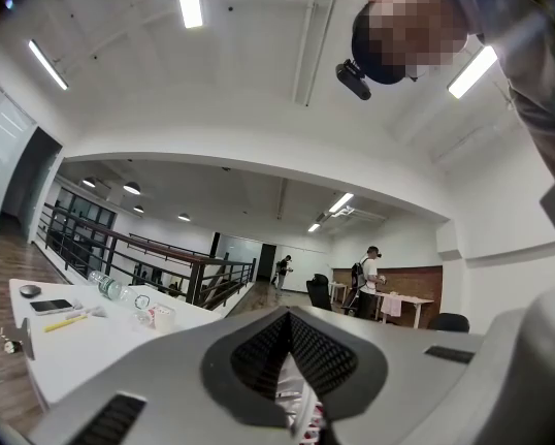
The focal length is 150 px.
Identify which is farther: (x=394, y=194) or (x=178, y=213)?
(x=178, y=213)

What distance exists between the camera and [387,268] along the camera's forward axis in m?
3.293

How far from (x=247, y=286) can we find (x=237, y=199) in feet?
10.241

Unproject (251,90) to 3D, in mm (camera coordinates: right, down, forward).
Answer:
(-422, -2052, 1985)

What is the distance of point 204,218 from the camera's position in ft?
17.845

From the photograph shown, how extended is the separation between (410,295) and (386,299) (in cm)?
56.8

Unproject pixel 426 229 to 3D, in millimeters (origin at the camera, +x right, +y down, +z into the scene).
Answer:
(2999, 124, 2374)

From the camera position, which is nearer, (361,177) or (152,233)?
(361,177)

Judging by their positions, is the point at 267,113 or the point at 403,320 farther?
the point at 403,320

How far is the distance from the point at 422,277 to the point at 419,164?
83.91 inches

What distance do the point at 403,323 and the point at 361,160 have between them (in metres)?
3.304

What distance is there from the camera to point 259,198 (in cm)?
544.7

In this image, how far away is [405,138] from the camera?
179.0 centimetres

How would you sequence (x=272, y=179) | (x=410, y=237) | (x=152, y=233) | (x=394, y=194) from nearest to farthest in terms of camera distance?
(x=394, y=194)
(x=410, y=237)
(x=272, y=179)
(x=152, y=233)

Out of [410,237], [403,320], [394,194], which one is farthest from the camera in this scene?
[410,237]

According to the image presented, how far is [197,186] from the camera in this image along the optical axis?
5.028m

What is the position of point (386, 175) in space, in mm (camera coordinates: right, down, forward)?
(1439, -644, 1763)

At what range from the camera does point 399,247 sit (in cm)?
304.7

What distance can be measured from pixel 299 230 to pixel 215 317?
5.117 meters

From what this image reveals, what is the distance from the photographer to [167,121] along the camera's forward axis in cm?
186.1

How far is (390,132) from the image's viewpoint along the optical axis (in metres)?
1.985

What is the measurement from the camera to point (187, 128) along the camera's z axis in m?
1.819

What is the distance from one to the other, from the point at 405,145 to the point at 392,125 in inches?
15.44
